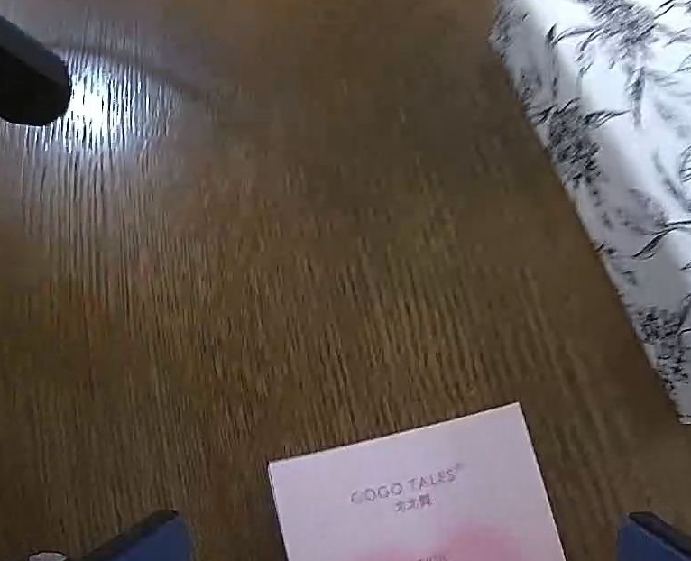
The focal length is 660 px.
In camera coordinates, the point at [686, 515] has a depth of 16.9 centimetres.
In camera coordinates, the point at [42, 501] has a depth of 18.3 centimetres.
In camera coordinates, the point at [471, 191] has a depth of 21.7 centimetres.
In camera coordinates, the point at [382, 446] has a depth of 18.3 centimetres.
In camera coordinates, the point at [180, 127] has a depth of 23.5 centimetres.
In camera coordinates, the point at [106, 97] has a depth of 24.5 centimetres.
